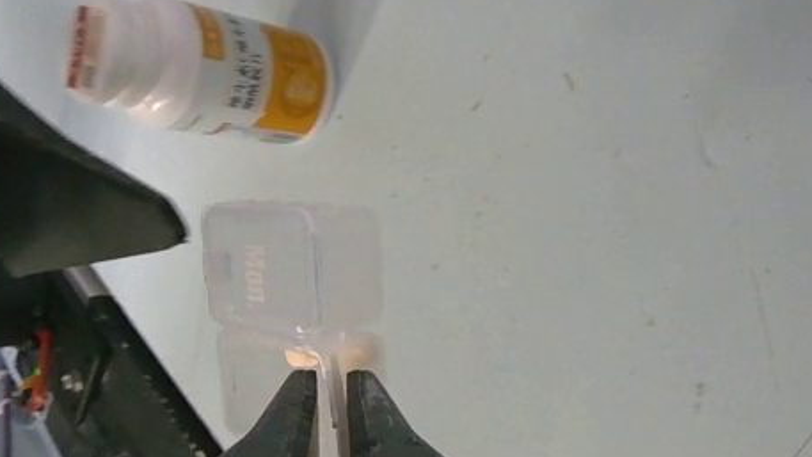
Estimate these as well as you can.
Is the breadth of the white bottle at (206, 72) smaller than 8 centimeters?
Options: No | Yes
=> Yes
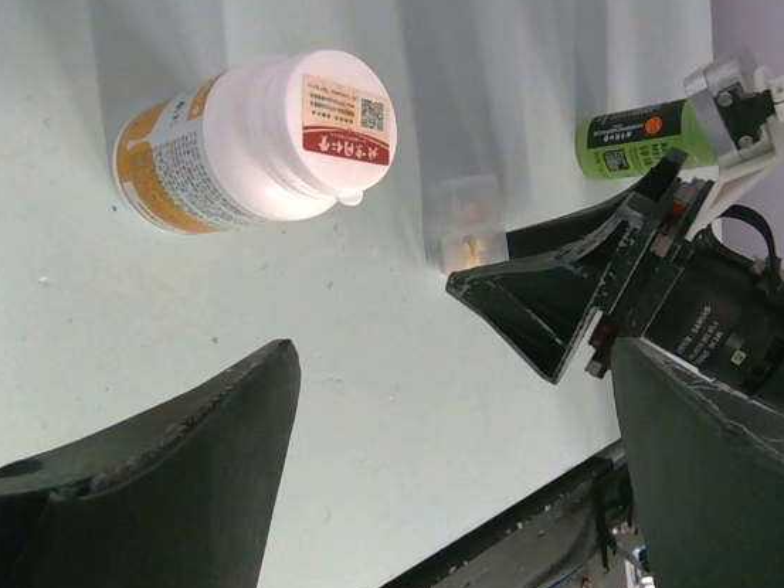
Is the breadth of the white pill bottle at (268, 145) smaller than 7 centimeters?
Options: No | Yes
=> Yes
